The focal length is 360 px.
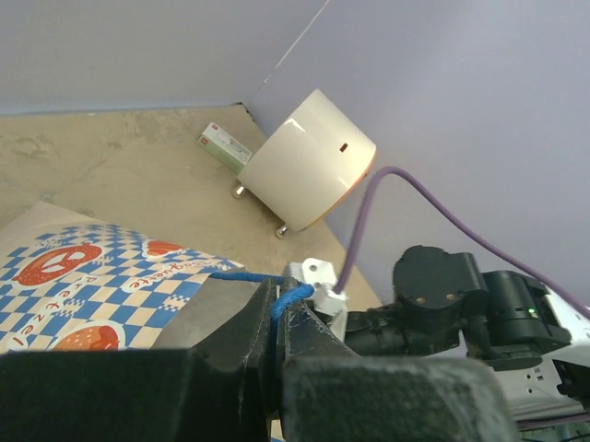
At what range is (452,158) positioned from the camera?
0.77 metres

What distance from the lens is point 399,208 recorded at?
0.86 meters

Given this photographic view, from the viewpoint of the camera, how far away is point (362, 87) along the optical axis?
0.82 metres

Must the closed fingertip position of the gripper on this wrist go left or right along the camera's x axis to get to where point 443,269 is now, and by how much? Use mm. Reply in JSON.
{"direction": "right", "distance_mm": 121}

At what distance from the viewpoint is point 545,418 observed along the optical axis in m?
0.76

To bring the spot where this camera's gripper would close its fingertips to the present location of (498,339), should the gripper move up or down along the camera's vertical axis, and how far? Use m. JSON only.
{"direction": "down", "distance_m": 0.074}

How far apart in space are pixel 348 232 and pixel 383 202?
127 mm

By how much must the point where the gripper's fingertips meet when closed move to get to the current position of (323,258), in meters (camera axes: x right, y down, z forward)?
(0.063, 0.055, 0.692)

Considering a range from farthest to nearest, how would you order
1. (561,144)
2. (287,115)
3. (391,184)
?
1. (287,115)
2. (391,184)
3. (561,144)

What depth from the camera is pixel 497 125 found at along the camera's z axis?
2.307ft

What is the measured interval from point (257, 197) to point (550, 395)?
578mm

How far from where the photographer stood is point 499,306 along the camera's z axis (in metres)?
0.32

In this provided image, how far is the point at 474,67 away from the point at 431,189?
25.7 centimetres

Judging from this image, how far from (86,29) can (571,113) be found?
0.81 meters

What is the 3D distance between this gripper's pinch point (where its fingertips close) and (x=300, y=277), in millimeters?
146

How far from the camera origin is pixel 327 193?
0.65 metres

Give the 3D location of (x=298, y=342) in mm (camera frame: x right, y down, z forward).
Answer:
(0, 27, 81)

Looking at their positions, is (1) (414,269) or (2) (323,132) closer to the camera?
(1) (414,269)

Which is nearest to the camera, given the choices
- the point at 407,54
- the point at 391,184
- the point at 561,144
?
the point at 561,144

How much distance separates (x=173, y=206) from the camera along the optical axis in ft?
2.09

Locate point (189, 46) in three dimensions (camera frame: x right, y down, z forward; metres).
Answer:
(-0.206, -0.332, 0.664)

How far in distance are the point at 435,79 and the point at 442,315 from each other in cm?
62.0

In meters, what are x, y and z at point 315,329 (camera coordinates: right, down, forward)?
(0.004, 0.026, 0.089)

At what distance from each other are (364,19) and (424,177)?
14.62 inches

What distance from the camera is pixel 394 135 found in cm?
81.8

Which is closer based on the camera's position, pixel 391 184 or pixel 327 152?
pixel 327 152

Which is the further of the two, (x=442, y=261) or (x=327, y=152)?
(x=327, y=152)
